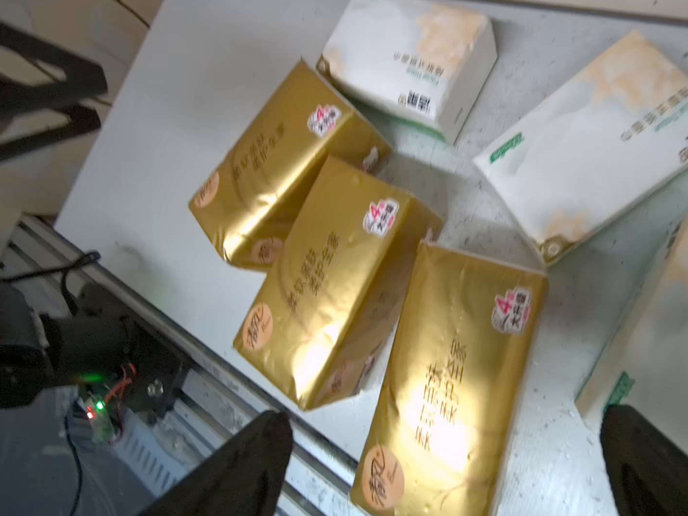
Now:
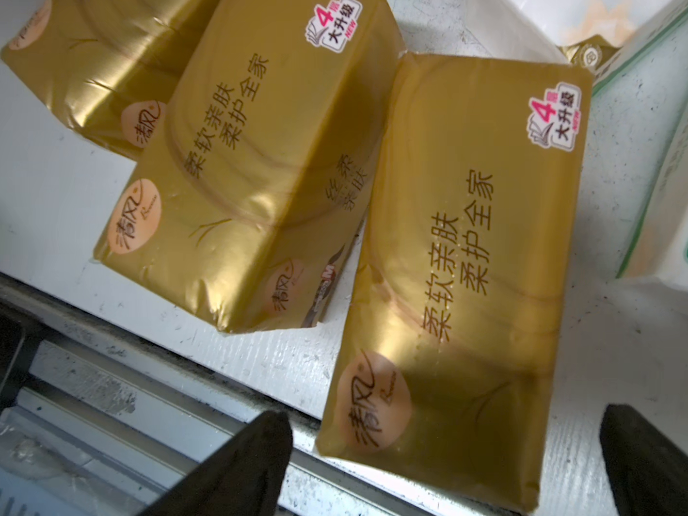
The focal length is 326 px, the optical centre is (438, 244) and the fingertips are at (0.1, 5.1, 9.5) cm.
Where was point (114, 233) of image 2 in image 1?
[246, 335]
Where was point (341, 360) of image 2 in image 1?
[368, 443]
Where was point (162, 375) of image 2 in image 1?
[259, 408]
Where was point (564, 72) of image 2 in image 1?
[521, 277]
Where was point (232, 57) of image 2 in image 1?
[318, 232]
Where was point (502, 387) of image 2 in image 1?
[458, 487]
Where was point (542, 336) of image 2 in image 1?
[488, 458]
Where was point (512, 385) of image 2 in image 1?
[465, 487]
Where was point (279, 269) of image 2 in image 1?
[336, 370]
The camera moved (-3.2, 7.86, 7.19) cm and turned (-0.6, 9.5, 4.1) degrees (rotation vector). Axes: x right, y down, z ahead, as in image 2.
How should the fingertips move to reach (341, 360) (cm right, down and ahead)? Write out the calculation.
In image 1: (368, 443)
Lens distortion: small, but non-square pixels can throw off triangulation
Depth: about 12.0 cm
Right of the camera: about -3.6 cm
Down from the camera: about 4.0 cm
From the fingertips = (right, down, depth) - fingertips = (-3.6, 4.0, 12.0) - (0.1, 5.1, 9.5) = (-3.7, -1.1, 2.5) cm
Between the fingers? no
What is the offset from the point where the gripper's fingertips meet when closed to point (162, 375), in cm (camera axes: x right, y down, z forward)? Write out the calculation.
In image 1: (259, 408)
Lens distortion: small, but non-square pixels can throw off triangulation
Depth: about 20.9 cm
Right of the camera: about -17.8 cm
Down from the camera: about 7.9 cm
From the fingertips = (right, down, depth) - fingertips = (-17.8, 7.9, 20.9) - (0.1, 5.1, 9.5) = (-17.9, 2.8, 11.4) cm
Between the fingers? no
